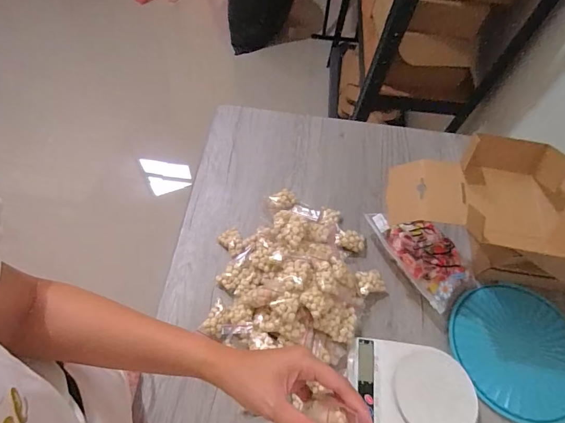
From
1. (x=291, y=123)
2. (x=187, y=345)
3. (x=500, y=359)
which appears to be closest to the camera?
(x=187, y=345)

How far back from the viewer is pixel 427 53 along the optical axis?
920 millimetres

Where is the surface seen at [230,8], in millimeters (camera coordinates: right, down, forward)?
(-321, -1239, 2162)

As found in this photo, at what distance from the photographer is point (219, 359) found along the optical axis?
0.35m

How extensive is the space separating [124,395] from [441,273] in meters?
0.51

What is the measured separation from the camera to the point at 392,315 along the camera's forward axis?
0.65 meters

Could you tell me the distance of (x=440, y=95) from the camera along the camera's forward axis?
3.326 ft

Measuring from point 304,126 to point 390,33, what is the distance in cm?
32.1

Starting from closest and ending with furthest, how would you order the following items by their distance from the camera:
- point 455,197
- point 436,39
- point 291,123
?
point 455,197
point 291,123
point 436,39

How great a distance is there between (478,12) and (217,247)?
78.6 centimetres

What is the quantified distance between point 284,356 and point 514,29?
0.91 m

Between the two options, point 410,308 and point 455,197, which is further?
point 410,308

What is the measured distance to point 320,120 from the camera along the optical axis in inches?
32.65

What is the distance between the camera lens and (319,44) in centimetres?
215.3

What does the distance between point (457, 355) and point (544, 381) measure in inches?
4.55

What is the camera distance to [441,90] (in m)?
1.00

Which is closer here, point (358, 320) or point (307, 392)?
point (307, 392)

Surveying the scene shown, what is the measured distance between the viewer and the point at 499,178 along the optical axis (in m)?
0.57

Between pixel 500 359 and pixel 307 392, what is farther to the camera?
pixel 500 359

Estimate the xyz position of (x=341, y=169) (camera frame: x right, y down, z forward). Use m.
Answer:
(0.118, -0.089, 0.769)

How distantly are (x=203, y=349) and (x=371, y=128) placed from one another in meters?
0.62

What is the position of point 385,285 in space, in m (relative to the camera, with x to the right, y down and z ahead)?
(0.173, 0.126, 0.648)

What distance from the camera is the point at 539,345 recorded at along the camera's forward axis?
1.997 ft
